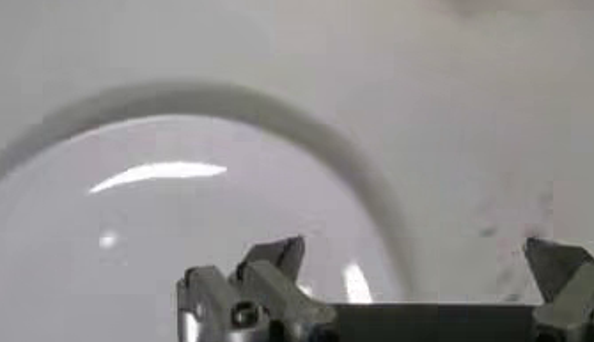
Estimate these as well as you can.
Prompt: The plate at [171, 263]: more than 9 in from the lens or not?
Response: yes

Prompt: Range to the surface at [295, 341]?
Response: 15.2 cm or so.

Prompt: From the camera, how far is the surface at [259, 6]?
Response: 43.2 cm, roughly.

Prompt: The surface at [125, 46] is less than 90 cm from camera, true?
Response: yes

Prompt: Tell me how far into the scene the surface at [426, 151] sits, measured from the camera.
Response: It's about 45.5 cm away.

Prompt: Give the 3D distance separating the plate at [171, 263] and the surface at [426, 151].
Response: I get 20.7 cm.

